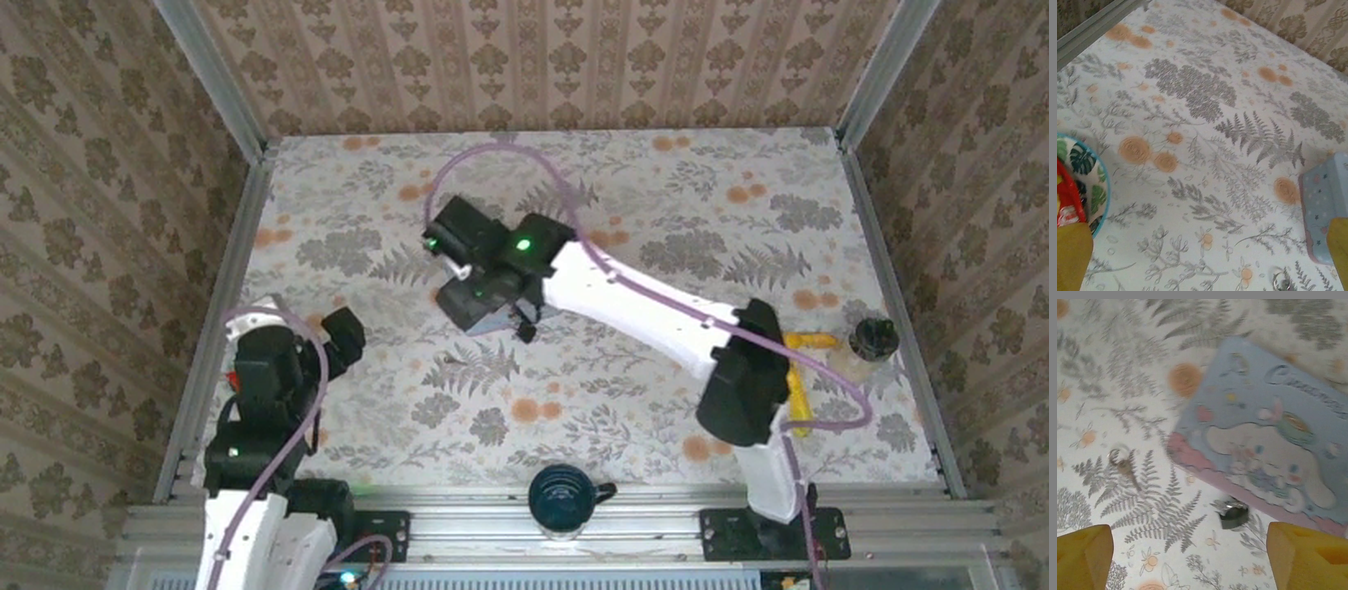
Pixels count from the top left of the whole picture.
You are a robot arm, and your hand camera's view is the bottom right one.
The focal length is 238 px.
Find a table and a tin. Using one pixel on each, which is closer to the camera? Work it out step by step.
Table: at (1064, 372), depth ≈ 27.3 cm
Tin: at (1276, 438), depth ≈ 20.5 cm
Comparison: 20.5 < 27.3
Closer to the camera: tin
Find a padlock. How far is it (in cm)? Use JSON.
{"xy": [1233, 512], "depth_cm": 26.1}
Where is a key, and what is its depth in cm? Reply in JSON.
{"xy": [1126, 470], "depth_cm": 26.8}
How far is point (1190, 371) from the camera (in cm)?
28.2
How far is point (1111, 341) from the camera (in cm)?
27.9
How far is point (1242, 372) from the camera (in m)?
0.207
